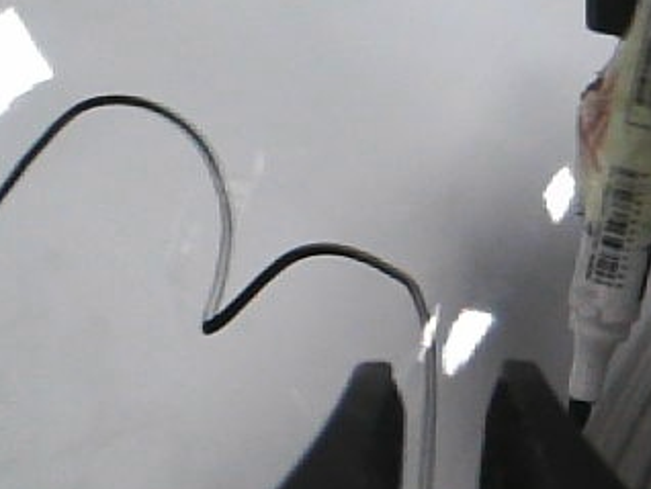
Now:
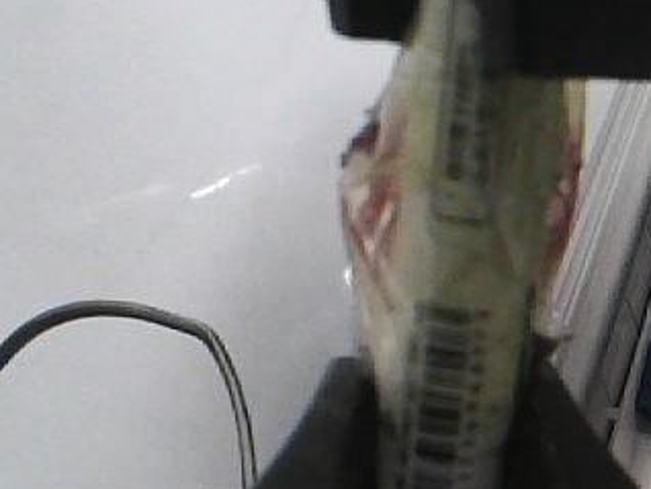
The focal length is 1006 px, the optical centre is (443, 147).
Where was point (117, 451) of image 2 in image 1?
[343, 353]
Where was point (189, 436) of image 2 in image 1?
[392, 354]
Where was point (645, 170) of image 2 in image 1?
out of view
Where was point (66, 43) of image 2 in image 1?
[330, 60]
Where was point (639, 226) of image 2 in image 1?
out of view
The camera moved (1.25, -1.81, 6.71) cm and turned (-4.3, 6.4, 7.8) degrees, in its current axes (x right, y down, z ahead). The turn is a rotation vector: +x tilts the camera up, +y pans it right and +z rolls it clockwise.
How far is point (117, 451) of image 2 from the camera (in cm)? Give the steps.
Same point in image 1: (343, 353)
Lens distortion: small
Corrected for the turn = (343, 353) rotated by (4.3, -6.4, -7.8) degrees = (254, 297)
Disparity in y = 297 - 451 = -154 px
Pixels from centre = 297 - 147 = 150 px
Depth = (focal length * move down - pixels from centre * move ahead) / disparity = (1006 * (-1.81) - 150 * 6.71) / (-154) = (-1820.86 - 1006.5) / (-154) = -2827.36 / (-154) = 18.4 cm
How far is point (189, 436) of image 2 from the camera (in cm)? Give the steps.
Same point in image 1: (392, 354)
Lens distortion: small
Corrected for the turn = (392, 354) rotated by (4.3, -6.4, -7.8) degrees = (303, 291)
Disparity in y = 291 - 436 = -145 px
Pixels from centre = 291 - 147 = 144 px
Depth = (focal length * move down - pixels from centre * move ahead) / disparity = (1006 * (-1.81) - 144 * 6.71) / (-145) = (-1820.86 - 966.24) / (-145) = -2787.1 / (-145) = 19.2 cm
